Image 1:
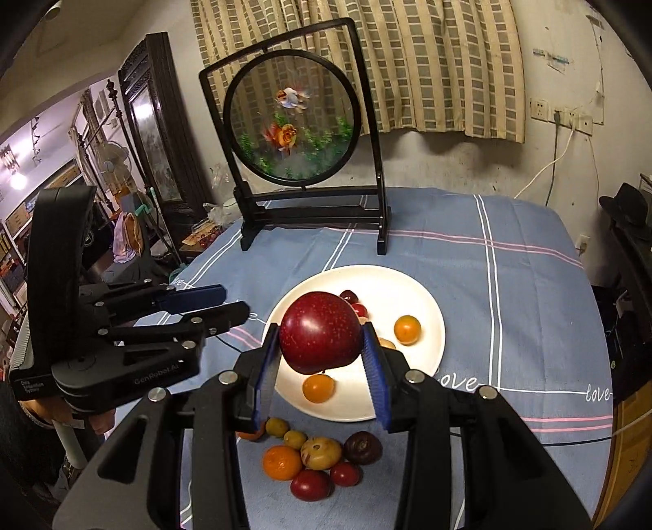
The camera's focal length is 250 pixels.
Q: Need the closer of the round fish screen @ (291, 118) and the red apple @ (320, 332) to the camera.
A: The red apple.
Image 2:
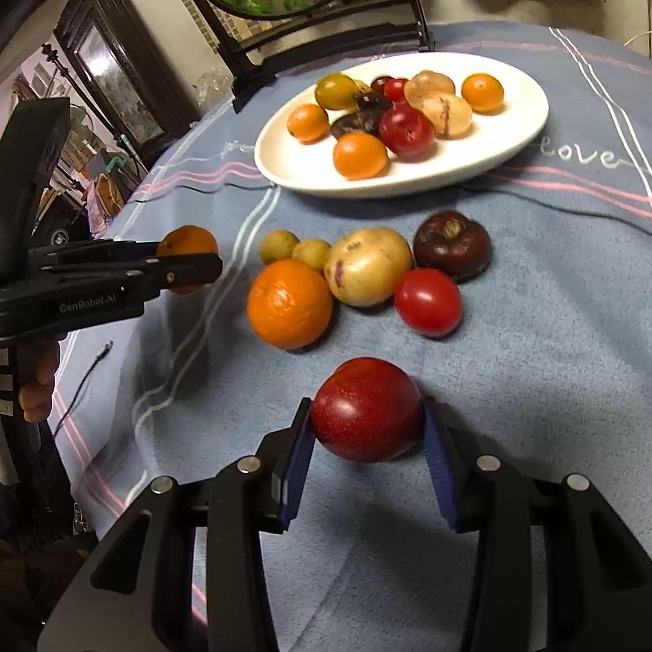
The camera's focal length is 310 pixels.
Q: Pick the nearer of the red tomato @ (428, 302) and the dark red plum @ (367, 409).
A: The dark red plum.
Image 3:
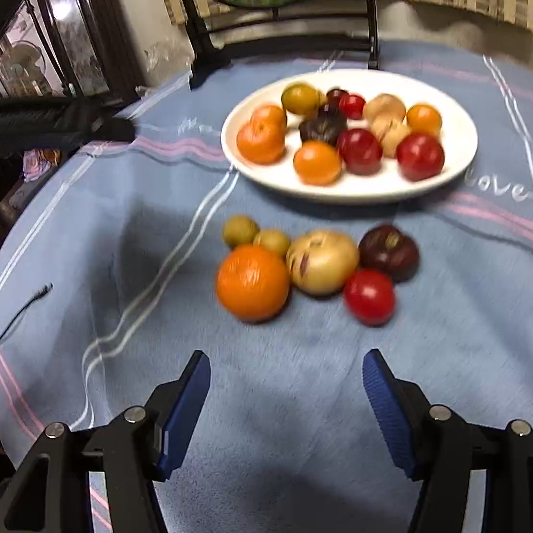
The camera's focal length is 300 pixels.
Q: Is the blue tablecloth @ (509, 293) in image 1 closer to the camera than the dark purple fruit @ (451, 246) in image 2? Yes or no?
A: No.
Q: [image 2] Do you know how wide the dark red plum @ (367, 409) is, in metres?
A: 0.040 m.
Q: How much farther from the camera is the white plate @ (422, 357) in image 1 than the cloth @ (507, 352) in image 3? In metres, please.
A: 0.148 m.
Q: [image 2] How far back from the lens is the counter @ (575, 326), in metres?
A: 0.124 m.
